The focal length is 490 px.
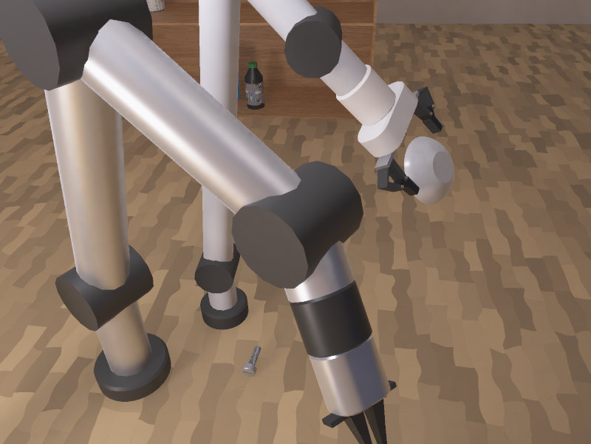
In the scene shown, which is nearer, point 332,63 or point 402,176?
point 332,63

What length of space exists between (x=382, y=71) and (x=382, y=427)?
68.18 inches

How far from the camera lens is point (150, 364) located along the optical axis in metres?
0.802

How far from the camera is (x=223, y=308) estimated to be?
893mm

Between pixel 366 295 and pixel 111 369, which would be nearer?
pixel 111 369

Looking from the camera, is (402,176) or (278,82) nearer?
(402,176)

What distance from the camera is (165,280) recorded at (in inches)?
40.03

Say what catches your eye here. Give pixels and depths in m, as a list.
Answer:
- bowl (429, 169): 0.694 m
- bolt (250, 366): 0.809 m

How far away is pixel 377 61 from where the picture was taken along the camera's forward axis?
82.78 inches

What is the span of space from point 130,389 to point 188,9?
51.72 inches

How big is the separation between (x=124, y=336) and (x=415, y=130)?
1.129m

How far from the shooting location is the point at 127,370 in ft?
2.551

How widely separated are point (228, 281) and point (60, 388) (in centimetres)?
32.3

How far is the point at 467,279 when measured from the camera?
0.995 m

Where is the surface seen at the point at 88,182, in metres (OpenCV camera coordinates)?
(-0.223, -0.043, 0.533)

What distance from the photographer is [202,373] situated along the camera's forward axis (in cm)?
82.8

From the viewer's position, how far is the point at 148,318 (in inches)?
36.71

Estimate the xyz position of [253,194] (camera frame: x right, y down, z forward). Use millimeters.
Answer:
(-38, -24, 449)
